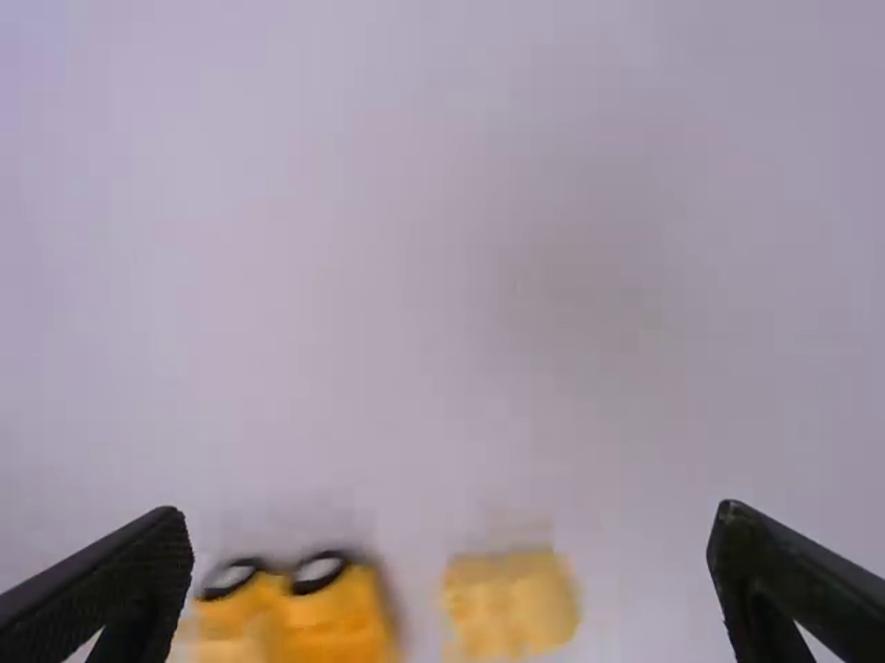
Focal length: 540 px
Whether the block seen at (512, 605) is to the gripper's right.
Yes.

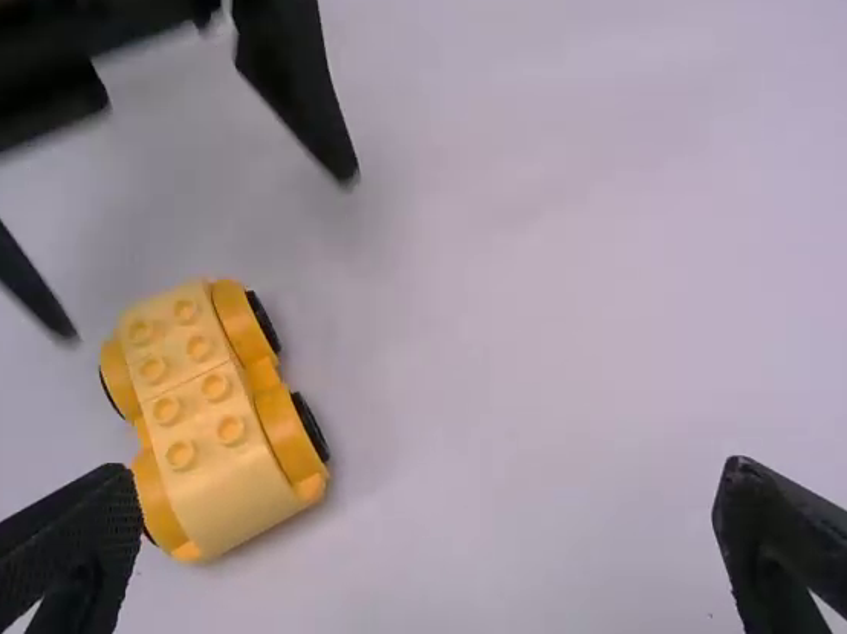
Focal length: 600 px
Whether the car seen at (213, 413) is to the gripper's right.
No.

